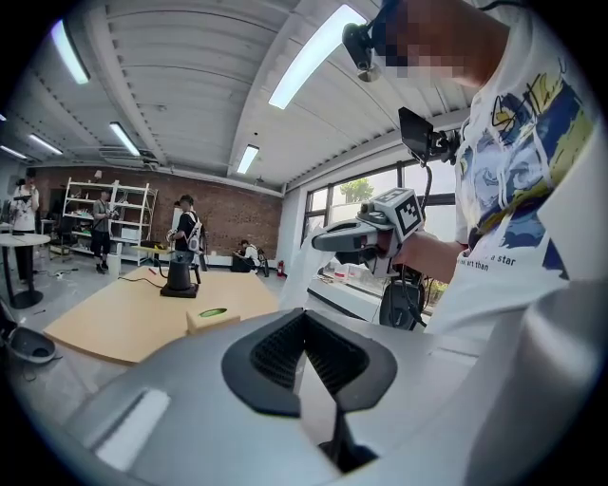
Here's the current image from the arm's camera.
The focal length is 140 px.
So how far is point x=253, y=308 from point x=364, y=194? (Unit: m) 2.70
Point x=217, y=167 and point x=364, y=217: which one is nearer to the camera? point x=364, y=217
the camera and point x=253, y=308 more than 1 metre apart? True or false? False
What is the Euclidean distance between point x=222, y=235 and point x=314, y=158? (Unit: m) 3.32
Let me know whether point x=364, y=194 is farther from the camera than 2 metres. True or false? True
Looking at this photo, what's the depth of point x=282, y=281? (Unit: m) 3.72
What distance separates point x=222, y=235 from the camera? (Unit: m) 3.95
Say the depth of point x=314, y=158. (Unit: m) 2.80
